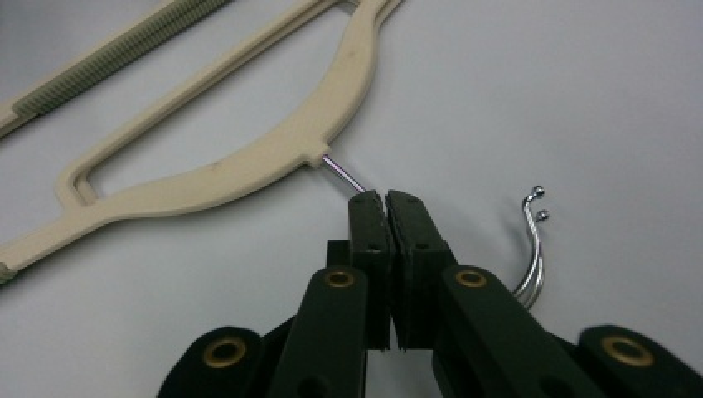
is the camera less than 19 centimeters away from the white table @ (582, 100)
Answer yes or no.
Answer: yes
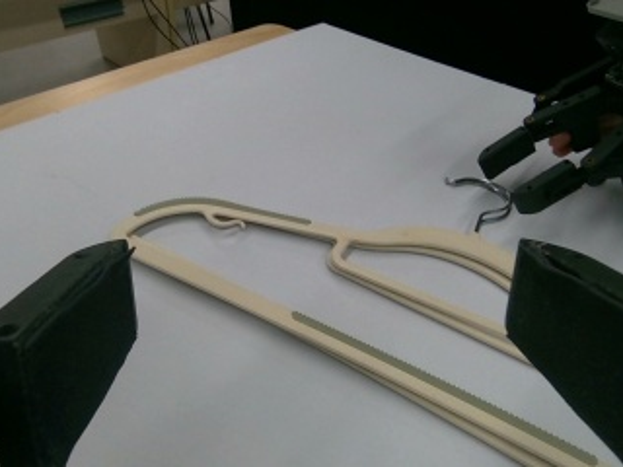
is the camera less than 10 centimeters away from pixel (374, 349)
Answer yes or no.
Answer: no
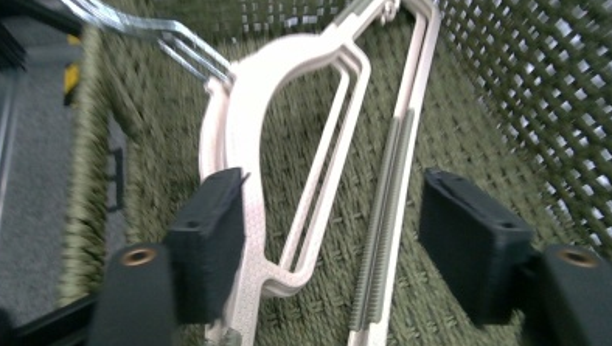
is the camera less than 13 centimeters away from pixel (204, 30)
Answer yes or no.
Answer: no
